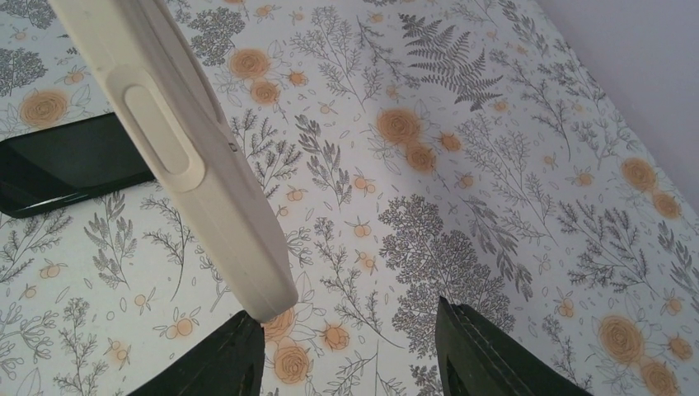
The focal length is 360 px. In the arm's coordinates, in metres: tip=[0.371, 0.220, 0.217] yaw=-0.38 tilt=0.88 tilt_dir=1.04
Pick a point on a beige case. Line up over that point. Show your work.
Beige case: at (124, 33)
Spot straight below the gripper: (316, 348)
Gap right in the picture ≈ -0.053 m
Gap up in the picture ≈ 0.049 m
Picture right, in the arm's axes = (cos(yaw), sin(yaw)) = (cos(-0.38), sin(-0.38)) = (0.929, -0.371)
Picture up, in the arm's axes = (-sin(yaw), cos(yaw)) = (0.371, 0.929)
Move = gap right × picture right + gap up × picture up = -0.053 × (0.929, -0.371) + 0.049 × (0.371, 0.929) = (-0.031, 0.065) m
Target = tip + move = (0.371, 0.220) + (-0.031, 0.065) = (0.340, 0.285) m
Distance to move = √((-0.031)² + 0.065²) = 0.072 m
Lined up already (within 0.02 m)? 0.072 ≥ 0.02, so no
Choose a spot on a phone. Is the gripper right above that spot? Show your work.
Phone: at (68, 162)
Spot straight below the gripper: (316, 348)
Gap right in the picture ≈ -0.221 m
Gap up in the picture ≈ 0.146 m
Picture right, in the arm's axes = (cos(yaw), sin(yaw)) = (cos(-0.38), sin(-0.38)) = (0.929, -0.371)
Picture up, in the arm's axes = (-sin(yaw), cos(yaw)) = (0.371, 0.929)
Move = gap right × picture right + gap up × picture up = -0.221 × (0.929, -0.371) + 0.146 × (0.371, 0.929) = (-0.151, 0.218) m
Target = tip + move = (0.371, 0.220) + (-0.151, 0.218) = (0.220, 0.438) m
Distance to move = √((-0.151)² + 0.218²) = 0.265 m
Lined up (within 0.02 m)? 0.265 ≥ 0.02, so no
